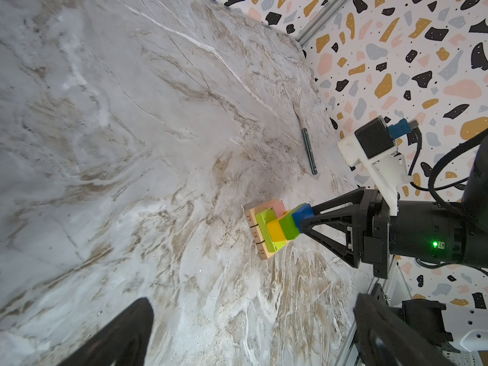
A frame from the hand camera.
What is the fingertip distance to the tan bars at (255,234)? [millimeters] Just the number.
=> 232
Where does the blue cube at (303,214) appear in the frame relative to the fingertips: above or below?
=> above
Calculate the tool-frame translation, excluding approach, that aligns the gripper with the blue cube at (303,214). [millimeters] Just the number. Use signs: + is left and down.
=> [-69, 66]
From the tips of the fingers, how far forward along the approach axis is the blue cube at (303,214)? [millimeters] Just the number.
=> 179
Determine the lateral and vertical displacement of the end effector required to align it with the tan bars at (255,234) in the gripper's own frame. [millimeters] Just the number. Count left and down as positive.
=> [-4, 114]
